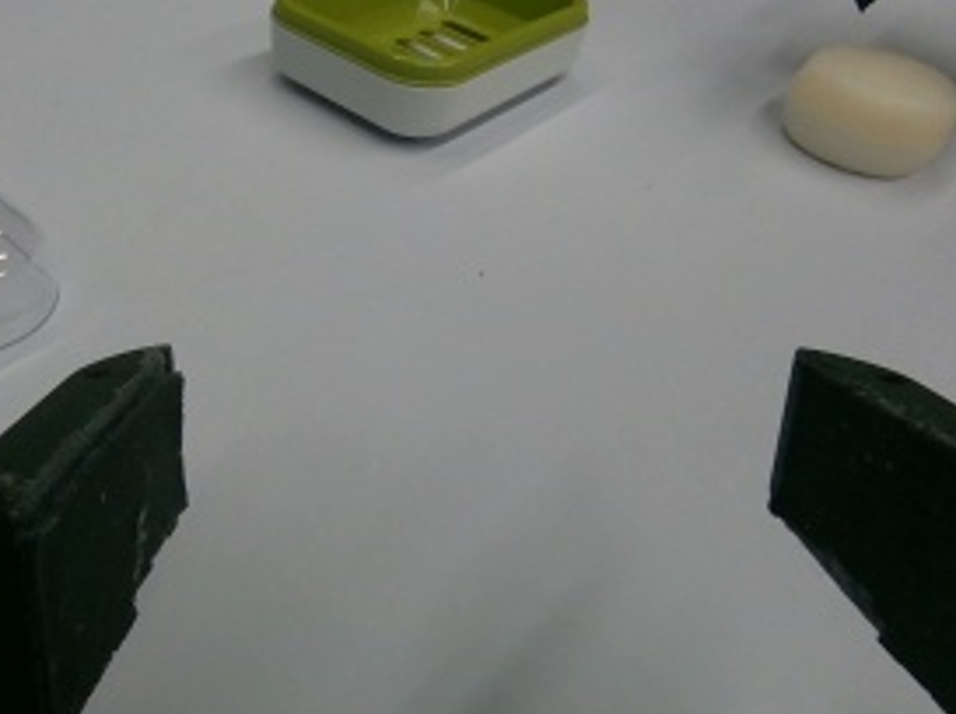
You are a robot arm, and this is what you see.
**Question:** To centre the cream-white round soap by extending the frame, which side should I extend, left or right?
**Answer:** right

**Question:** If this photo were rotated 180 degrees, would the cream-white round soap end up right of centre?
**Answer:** no

